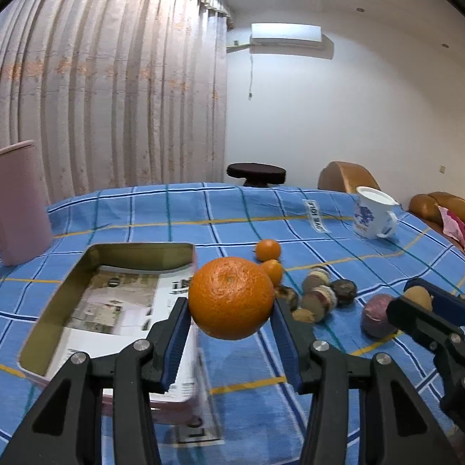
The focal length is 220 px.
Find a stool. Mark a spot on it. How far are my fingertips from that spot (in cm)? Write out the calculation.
Where the fingertips would meet: at (228, 303), depth: about 13.1 cm
Stool: at (259, 175), depth: about 204.1 cm
Forward = object depth - fingertip depth = 204.1 - 13.1 = 191.0 cm
Right of the fingertips: about 29.7 cm
Down from the fingertips: about -72.6 cm
Total distance = sqrt(forward^2 + right^2 + down^2) = sqrt(191.0^2 + 29.7^2 + (-72.6)^2) = 206.5 cm
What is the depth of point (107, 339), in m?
0.18
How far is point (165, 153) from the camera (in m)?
1.57
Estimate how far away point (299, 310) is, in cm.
21.2
